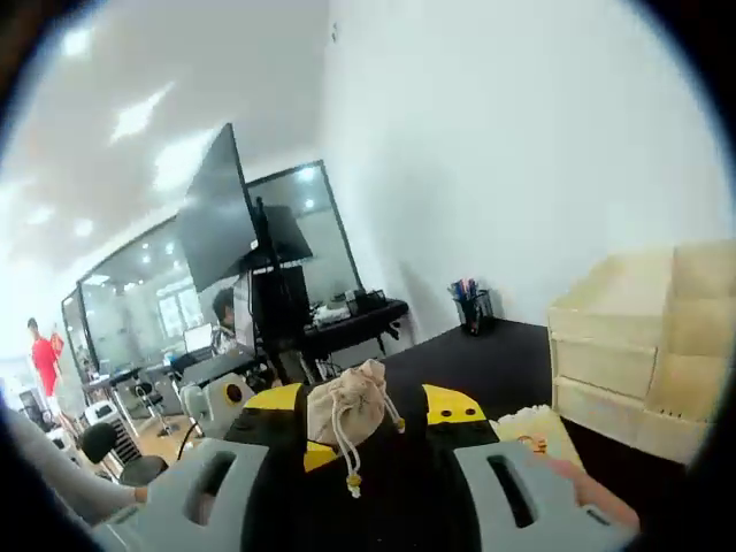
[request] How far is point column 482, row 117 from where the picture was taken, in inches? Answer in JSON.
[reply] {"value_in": 15.6}
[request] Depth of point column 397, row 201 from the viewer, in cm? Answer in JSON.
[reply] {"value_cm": 100.5}
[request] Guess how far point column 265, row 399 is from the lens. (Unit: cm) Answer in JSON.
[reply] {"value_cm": 8.5}
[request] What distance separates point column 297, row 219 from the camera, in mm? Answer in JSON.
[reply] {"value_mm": 2405}
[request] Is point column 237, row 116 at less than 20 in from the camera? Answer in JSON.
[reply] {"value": false}
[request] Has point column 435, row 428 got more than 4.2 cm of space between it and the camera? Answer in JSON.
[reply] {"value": true}
